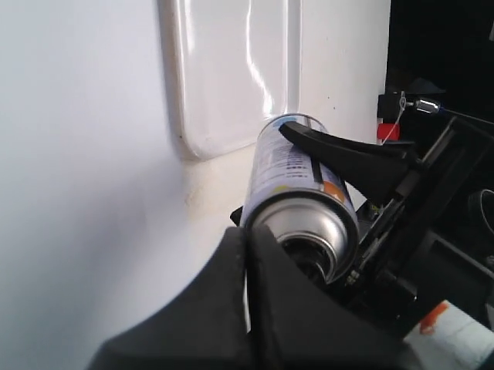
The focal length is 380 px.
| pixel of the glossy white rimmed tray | (231, 68) |
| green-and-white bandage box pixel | no green-and-white bandage box in this image |
